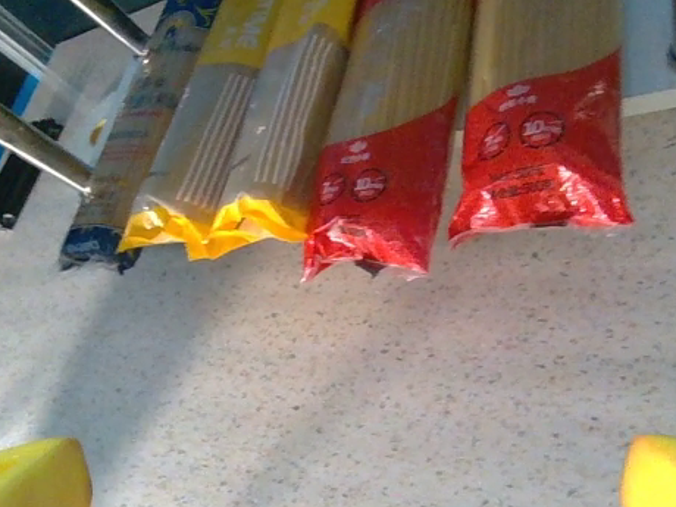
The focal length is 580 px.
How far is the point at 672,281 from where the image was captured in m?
0.30

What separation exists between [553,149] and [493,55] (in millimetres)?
77

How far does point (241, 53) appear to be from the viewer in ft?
1.39

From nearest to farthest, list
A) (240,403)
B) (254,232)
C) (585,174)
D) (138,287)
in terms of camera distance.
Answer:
(585,174), (254,232), (240,403), (138,287)

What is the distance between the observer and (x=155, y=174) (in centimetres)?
39.0

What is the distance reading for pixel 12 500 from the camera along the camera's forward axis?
7.4cm

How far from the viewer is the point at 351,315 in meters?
0.39

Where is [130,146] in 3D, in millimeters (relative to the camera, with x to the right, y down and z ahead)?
(-162, -84, 449)

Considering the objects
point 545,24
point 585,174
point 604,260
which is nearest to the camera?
point 585,174

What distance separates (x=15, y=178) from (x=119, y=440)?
0.41 m

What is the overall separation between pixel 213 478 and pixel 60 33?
2.437 ft

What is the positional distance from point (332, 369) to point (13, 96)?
77.0 cm

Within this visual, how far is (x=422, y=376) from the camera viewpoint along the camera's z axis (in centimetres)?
34.7

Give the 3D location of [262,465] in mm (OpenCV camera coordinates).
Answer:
(-49, 138, 375)

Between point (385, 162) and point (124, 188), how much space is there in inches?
8.70

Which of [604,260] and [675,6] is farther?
[604,260]

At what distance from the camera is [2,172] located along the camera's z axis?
723 mm

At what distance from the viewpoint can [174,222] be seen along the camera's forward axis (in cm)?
37.9

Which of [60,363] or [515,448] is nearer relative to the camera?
[515,448]

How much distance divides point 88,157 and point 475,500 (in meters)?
0.54

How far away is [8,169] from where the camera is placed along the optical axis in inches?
28.30

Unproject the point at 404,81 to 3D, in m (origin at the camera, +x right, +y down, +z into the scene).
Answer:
(0.039, -0.099, 0.331)

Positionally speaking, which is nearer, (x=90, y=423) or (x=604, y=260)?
(x=604, y=260)
